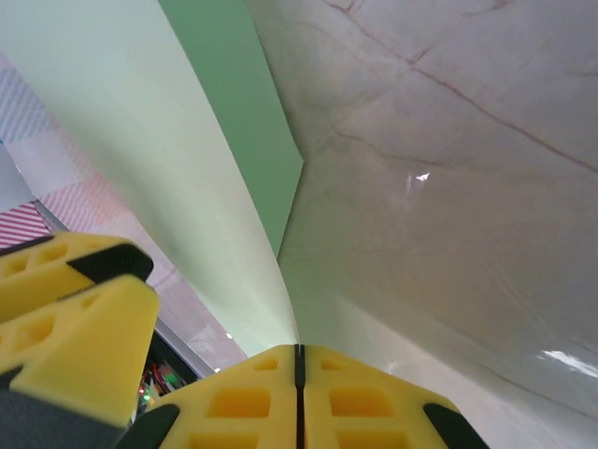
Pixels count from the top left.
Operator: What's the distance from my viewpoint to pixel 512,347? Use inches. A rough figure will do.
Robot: 3 inches
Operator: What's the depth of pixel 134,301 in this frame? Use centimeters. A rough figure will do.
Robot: 11 centimeters
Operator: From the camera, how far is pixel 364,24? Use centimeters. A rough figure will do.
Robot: 6 centimeters
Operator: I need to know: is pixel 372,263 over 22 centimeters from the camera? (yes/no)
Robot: no
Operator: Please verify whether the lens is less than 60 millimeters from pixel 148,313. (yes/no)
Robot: no
